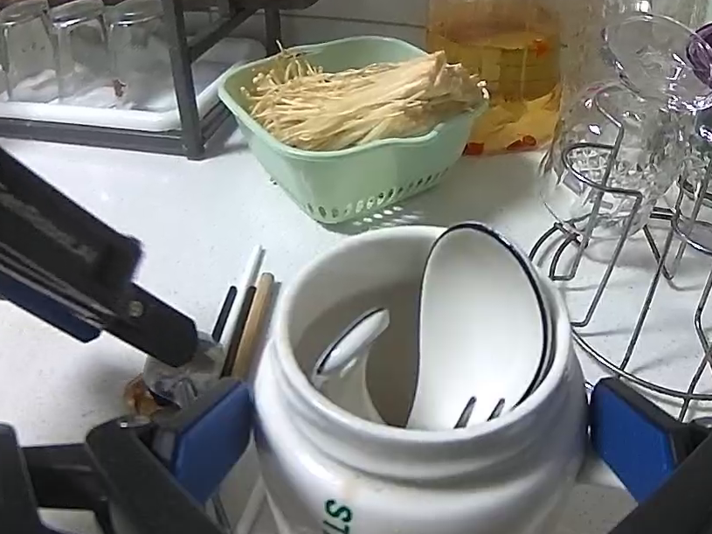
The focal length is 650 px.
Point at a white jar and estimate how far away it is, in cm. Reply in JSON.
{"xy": [417, 474], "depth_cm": 10.4}
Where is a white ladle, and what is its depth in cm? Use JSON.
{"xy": [477, 323], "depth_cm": 13.2}
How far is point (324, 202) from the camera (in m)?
0.347
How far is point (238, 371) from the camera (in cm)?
27.7
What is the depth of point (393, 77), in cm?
34.0
